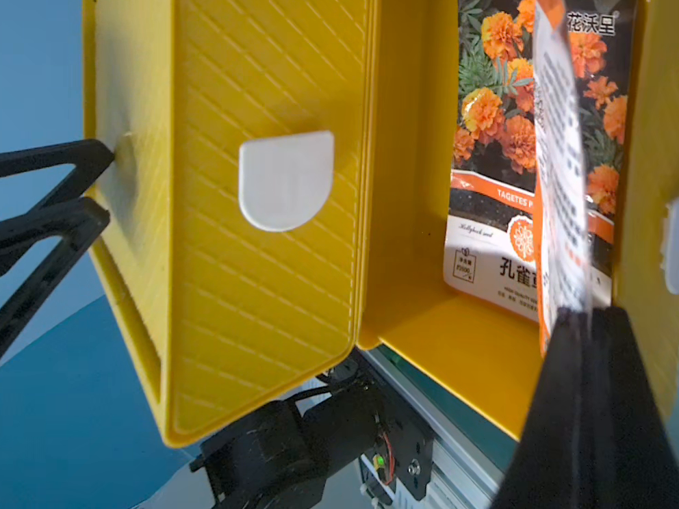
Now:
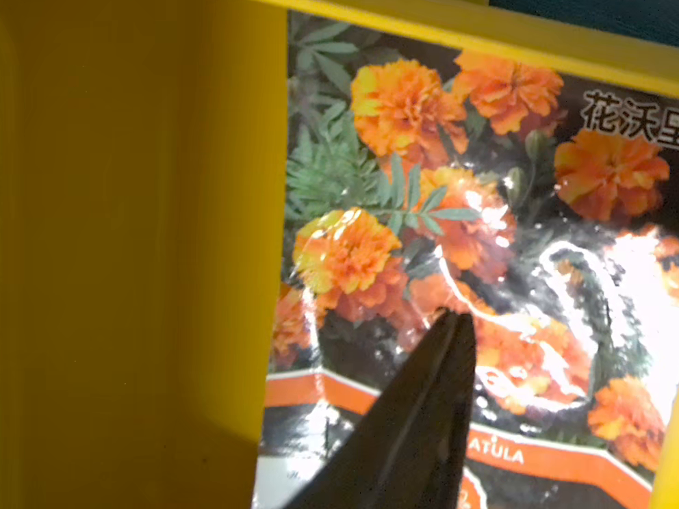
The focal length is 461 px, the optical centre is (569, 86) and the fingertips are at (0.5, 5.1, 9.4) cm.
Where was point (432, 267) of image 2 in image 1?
[515, 112]
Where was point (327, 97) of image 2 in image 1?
[472, 34]
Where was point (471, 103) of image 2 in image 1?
[524, 27]
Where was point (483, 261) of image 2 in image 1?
[534, 105]
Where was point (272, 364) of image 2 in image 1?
[453, 169]
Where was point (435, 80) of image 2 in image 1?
[510, 18]
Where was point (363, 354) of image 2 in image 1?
[489, 161]
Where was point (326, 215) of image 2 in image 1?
[474, 91]
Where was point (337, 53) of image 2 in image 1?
[475, 13]
